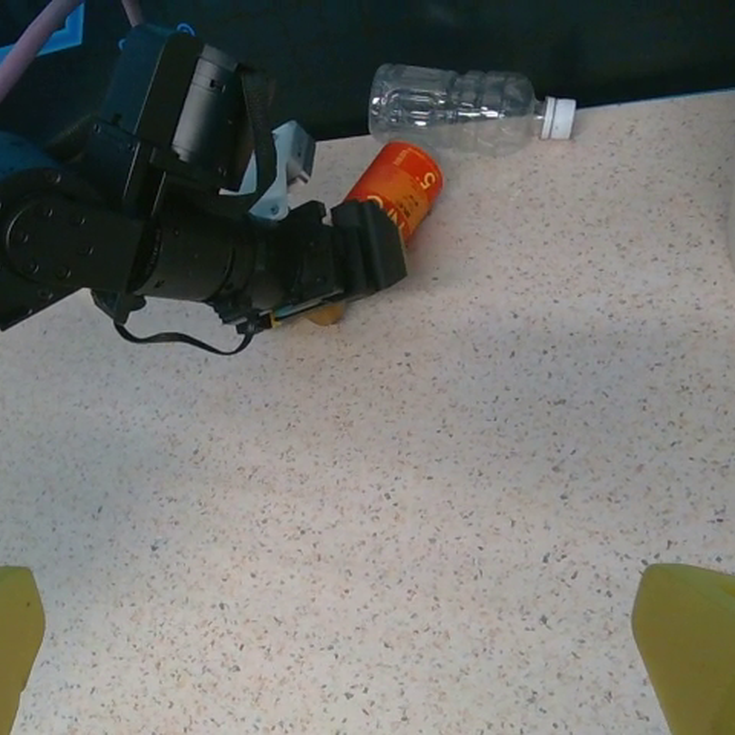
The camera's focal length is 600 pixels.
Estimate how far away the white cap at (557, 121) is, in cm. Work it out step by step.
True span ≈ 3.1 cm
Edge pixels: (554, 140), (561, 98)
Span in the image = sqrt((561 - 554)^2 + (140 - 98)^2) = 43 px
Distance from the camera = focal length * true span / span in the image = 600 * 3.1 / 43 = 43.3 cm
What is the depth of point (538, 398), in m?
0.372
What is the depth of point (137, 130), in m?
0.252
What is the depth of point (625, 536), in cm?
31.3
